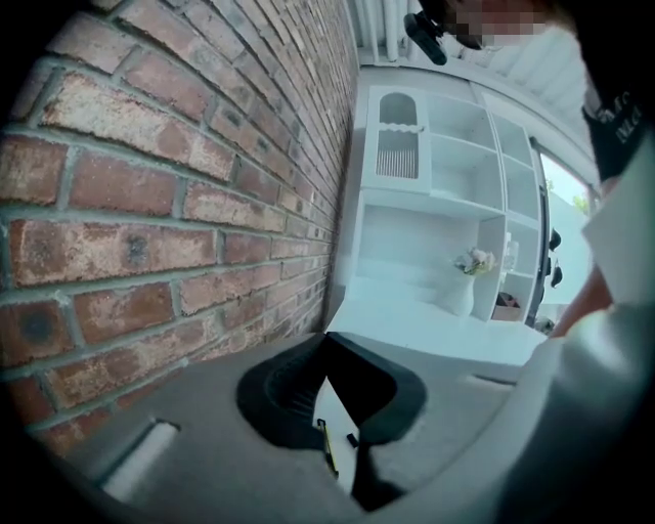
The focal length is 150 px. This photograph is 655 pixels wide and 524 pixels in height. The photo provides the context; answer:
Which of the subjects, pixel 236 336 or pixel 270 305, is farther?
pixel 270 305

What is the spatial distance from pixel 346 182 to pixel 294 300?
79.8 centimetres

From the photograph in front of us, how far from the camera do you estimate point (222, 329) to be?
0.21 m

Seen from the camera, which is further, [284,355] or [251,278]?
[251,278]

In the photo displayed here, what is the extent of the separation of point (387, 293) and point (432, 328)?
37.2 cm

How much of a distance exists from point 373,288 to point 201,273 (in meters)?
0.82

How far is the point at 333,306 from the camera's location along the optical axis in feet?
3.29

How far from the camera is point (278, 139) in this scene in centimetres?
26.3

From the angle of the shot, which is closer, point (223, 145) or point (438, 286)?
point (223, 145)

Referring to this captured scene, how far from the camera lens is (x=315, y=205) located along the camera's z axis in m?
0.52

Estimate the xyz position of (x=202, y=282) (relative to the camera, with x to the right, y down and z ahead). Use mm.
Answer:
(-166, 34, 172)

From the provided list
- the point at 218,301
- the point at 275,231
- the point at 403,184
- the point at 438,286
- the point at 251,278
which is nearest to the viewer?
the point at 218,301

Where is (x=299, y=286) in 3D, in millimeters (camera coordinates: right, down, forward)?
(-90, 95, 497)

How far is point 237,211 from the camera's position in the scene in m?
0.22

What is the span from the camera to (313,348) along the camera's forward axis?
0.285ft

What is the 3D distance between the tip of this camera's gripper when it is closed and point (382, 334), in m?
0.39

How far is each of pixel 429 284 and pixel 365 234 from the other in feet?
1.62

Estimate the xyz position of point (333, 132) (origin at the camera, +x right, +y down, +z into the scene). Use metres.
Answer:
(0.027, -0.525, 0.545)

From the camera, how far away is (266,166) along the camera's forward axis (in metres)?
0.25

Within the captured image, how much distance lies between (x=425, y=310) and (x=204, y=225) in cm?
83.6

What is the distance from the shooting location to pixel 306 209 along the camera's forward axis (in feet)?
1.50

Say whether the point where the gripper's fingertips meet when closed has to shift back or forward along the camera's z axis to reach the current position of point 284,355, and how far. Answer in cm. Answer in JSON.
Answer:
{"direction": "back", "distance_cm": 3.7}

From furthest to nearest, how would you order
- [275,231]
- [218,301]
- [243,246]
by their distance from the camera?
1. [275,231]
2. [243,246]
3. [218,301]

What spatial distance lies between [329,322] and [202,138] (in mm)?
1057

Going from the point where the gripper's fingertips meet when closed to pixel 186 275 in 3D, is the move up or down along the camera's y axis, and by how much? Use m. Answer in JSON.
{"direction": "up", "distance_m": 0.031}

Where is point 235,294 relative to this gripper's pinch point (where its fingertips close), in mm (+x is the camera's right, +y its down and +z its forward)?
(-162, 9, 126)

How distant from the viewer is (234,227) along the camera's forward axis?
0.710ft
